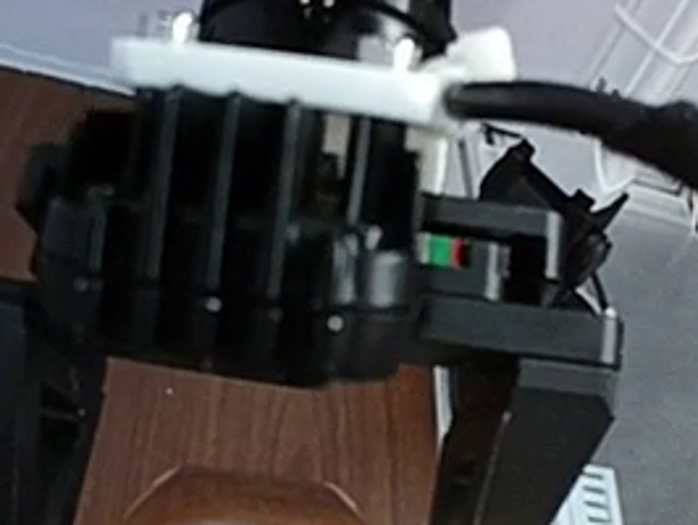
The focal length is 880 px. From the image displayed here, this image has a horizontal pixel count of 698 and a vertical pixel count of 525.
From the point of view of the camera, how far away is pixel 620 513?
1.814ft

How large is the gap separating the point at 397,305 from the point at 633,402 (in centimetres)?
53.2

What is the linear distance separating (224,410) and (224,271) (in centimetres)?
39.1

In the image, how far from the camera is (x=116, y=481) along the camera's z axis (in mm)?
460

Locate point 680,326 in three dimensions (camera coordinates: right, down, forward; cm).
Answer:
(27.4, 5.5, 69.7)

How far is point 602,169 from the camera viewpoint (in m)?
0.492

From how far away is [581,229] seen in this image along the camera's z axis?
0.519 metres

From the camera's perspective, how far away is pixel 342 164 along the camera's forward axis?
13.8 centimetres

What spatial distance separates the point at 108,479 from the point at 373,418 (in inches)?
6.73

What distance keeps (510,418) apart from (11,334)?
87 mm

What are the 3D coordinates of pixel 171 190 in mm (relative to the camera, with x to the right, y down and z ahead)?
(-28, -12, 140)

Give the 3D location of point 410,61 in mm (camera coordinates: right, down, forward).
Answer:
(13, -40, 174)

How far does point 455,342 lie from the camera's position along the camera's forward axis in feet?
0.483

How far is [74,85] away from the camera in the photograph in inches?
25.96

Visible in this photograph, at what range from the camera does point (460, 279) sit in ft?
0.494

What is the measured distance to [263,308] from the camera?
0.134 metres
